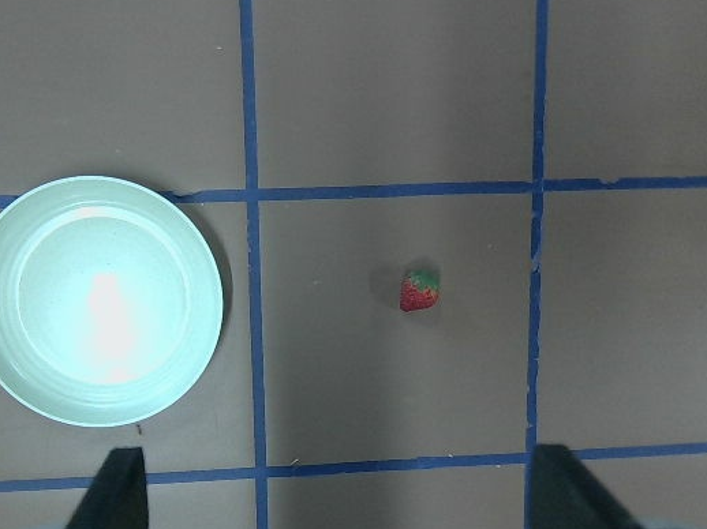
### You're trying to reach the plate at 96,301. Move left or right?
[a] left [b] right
[a] left

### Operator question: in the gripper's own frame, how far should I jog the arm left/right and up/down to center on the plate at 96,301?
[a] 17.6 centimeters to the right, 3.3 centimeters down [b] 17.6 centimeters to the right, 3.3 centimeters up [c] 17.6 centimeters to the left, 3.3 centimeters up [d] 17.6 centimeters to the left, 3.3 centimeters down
[d] 17.6 centimeters to the left, 3.3 centimeters down

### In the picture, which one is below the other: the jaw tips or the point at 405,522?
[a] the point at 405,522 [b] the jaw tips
[a] the point at 405,522

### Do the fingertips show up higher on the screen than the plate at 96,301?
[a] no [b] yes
[a] no

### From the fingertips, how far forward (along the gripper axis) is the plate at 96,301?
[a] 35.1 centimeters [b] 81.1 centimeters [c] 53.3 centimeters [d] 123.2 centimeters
[a] 35.1 centimeters

